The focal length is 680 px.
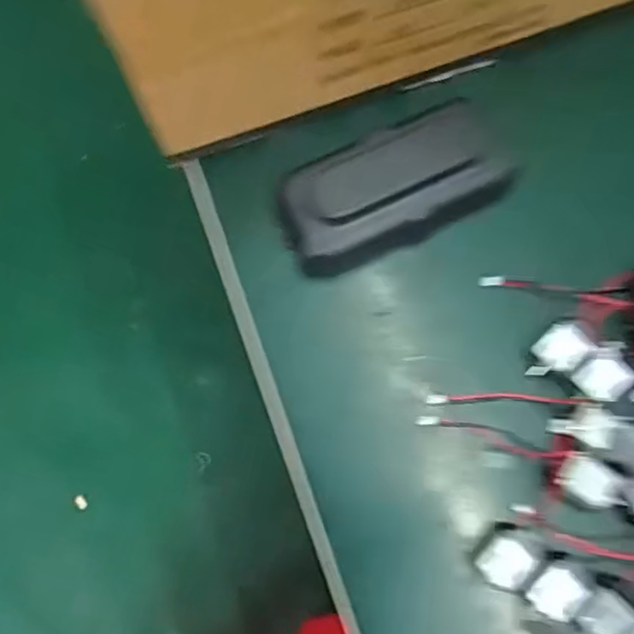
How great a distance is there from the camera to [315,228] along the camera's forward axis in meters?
0.297

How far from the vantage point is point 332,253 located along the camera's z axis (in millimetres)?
298

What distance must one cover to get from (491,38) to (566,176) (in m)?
0.074

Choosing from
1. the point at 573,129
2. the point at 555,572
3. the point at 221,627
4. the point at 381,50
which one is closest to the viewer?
the point at 555,572

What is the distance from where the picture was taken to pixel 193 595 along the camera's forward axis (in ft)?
3.284

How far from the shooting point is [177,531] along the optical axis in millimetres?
1039

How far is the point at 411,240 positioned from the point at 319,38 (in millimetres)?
97

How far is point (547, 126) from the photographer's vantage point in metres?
0.329

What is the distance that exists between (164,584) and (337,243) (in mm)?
876

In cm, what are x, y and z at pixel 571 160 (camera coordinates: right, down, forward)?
(12.3, -7.6, 32.8)

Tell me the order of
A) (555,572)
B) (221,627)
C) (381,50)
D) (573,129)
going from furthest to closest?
(221,627), (573,129), (381,50), (555,572)

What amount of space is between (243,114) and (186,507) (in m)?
0.854

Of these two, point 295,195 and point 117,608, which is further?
point 117,608

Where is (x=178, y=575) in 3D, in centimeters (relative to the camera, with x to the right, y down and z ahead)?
(-21.0, 39.1, 102.1)

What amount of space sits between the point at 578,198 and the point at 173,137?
0.192 m

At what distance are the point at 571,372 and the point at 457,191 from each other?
9.2 centimetres

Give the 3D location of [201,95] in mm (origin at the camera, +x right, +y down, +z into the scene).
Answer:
(-48, -92, 280)

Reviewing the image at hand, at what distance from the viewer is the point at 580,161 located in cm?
32.8

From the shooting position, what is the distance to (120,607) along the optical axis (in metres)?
1.023

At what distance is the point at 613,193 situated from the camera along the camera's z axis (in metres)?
0.322

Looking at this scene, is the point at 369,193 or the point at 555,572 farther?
the point at 369,193

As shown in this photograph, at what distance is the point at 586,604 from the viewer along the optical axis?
252 mm

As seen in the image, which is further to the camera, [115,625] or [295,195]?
[115,625]
